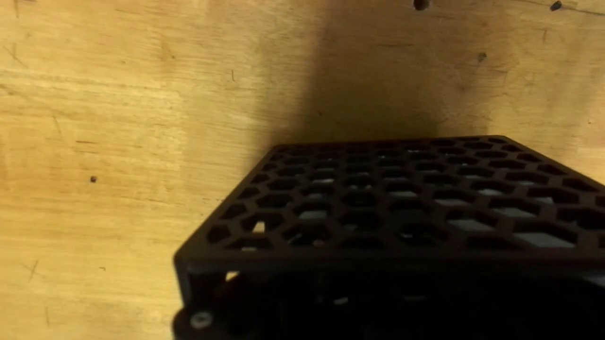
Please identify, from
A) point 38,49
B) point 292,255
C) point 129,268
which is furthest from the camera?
point 129,268

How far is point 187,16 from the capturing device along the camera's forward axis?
0.196 meters

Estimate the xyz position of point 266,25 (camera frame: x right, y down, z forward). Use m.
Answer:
(-0.021, -0.084, 0.199)

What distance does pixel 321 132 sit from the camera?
0.717ft

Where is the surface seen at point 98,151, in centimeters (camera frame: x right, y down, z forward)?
(-12.9, -1.3, 21.8)

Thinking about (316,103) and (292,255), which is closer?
(292,255)

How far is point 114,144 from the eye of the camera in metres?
0.217

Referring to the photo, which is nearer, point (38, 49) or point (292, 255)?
point (292, 255)

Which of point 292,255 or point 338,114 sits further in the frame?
point 338,114

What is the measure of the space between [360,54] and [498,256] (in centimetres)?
14.6

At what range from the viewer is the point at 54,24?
0.641ft

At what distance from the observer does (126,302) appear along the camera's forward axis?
252mm

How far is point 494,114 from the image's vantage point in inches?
8.58

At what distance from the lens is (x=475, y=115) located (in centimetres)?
21.8

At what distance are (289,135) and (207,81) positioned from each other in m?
0.059

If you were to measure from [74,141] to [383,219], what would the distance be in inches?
7.83

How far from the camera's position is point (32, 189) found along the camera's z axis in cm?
22.4

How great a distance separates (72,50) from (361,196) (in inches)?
7.30

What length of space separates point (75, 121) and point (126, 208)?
2.44 inches

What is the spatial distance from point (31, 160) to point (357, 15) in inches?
8.61

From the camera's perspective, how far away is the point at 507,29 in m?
0.203

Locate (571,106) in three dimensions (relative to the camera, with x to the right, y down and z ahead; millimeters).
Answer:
(168, -41, 218)

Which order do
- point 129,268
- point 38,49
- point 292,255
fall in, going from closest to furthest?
point 292,255 → point 38,49 → point 129,268
